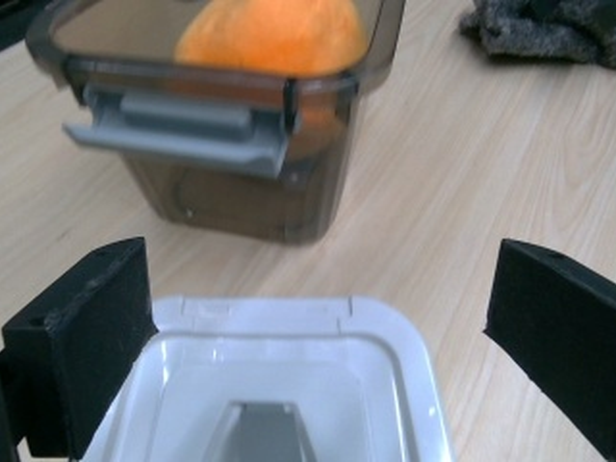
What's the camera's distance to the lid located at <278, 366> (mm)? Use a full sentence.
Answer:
The lid located at <278, 366> is at a depth of 215 mm.
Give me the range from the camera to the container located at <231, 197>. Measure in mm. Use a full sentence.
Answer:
The container located at <231, 197> is at a depth of 237 mm.
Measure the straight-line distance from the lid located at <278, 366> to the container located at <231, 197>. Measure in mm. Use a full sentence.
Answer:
The direct distance between the lid located at <278, 366> and the container located at <231, 197> works out to 96 mm.
